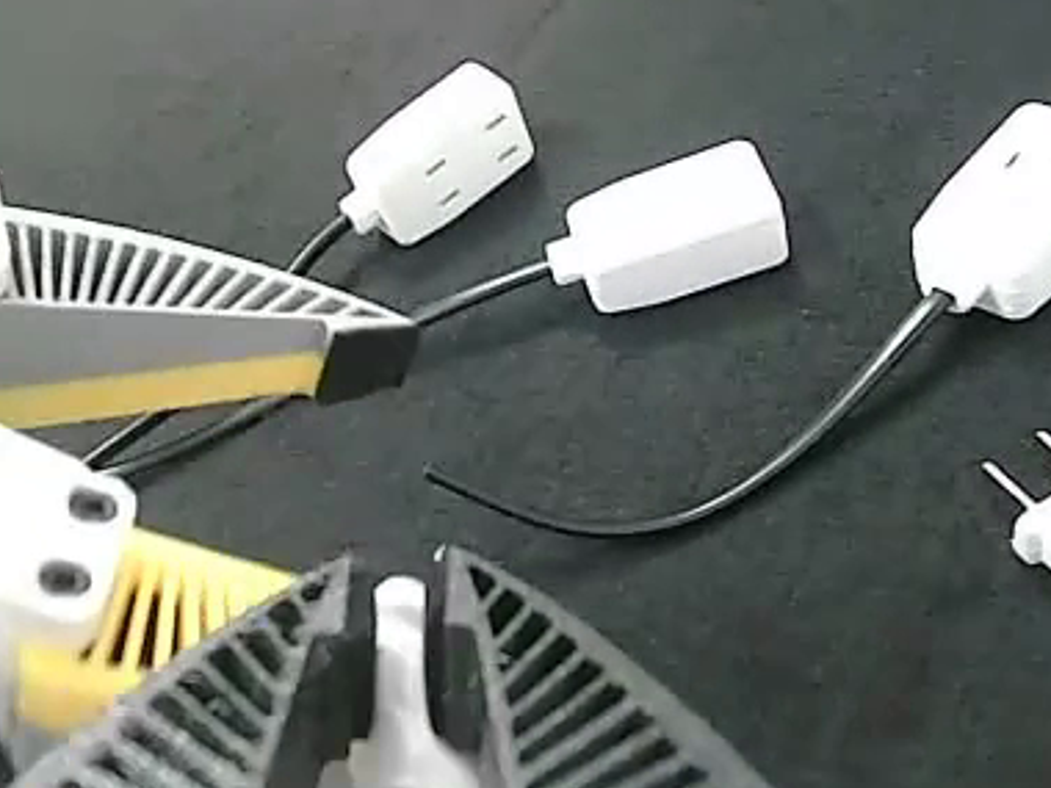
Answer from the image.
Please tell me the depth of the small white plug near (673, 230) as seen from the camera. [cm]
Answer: Around 31.6 centimeters.
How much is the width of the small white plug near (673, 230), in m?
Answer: Around 0.035 meters.
